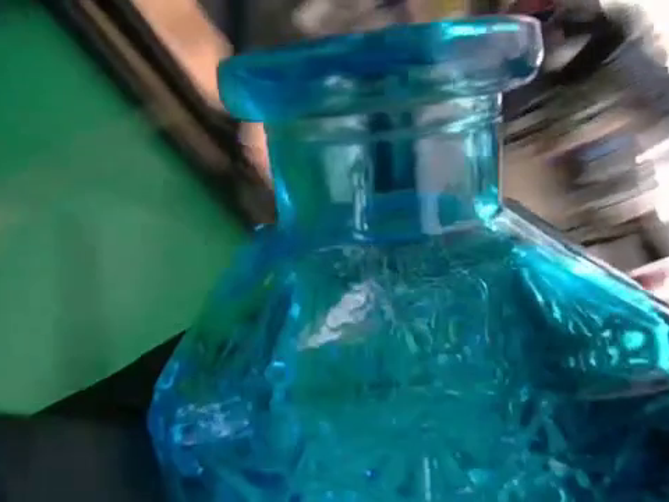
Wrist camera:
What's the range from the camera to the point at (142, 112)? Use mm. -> about 399 mm
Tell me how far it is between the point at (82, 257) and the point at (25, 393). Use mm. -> about 97 mm
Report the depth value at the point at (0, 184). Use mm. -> about 292 mm
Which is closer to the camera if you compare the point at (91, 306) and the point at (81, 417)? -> the point at (81, 417)
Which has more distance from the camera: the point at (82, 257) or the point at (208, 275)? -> the point at (208, 275)
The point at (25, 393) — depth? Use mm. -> about 269 mm
